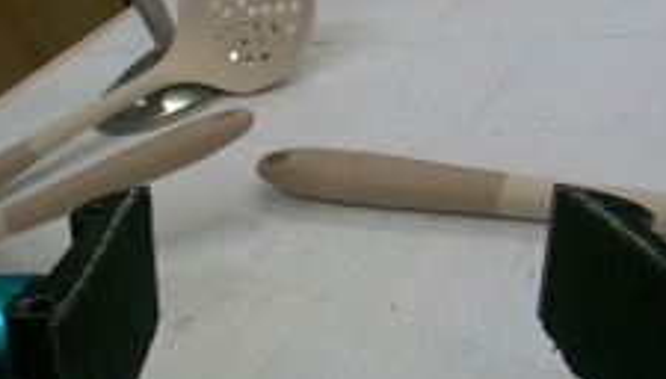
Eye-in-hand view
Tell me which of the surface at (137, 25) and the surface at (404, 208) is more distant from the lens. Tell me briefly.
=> The surface at (137, 25) is the more distant one.
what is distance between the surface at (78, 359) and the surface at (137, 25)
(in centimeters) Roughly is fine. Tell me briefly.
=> Close to 60 centimeters.
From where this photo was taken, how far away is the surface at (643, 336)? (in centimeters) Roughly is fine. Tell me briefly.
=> Estimated at 8 centimeters.
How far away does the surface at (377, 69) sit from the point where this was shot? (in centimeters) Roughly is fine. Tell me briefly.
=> About 36 centimeters.
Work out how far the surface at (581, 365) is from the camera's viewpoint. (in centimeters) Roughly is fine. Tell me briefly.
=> 9 centimeters, roughly.
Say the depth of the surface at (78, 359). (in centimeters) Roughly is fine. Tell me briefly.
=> 7 centimeters.
